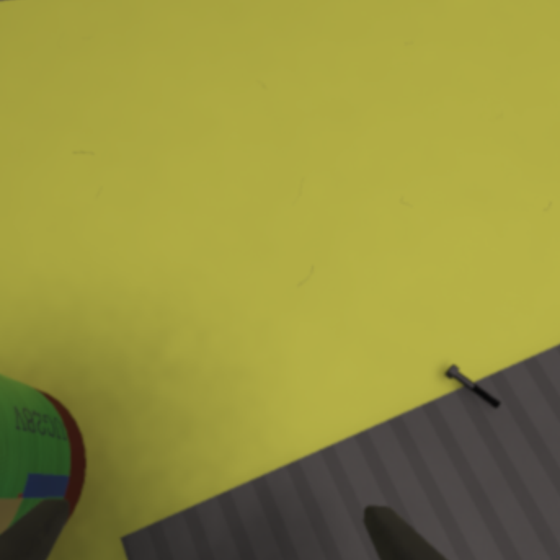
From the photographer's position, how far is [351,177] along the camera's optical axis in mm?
223

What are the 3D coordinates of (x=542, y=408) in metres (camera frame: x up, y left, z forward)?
(-0.044, -0.088, 0.187)

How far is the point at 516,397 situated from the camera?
7.42 inches

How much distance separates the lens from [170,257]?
0.212 m

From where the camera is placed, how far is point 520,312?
0.201m

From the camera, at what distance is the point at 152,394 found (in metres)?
0.192

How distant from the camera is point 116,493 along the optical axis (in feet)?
0.586

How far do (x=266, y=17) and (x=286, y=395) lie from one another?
0.174 meters

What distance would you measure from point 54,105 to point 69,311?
0.100m

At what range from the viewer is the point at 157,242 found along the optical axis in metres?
0.214

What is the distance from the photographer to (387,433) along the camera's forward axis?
0.184m

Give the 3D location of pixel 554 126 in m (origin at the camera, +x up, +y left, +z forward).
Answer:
(0.060, -0.108, 0.230)

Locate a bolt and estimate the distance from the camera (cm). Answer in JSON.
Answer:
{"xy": [471, 386], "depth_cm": 18.6}

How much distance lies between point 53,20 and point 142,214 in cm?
11.8
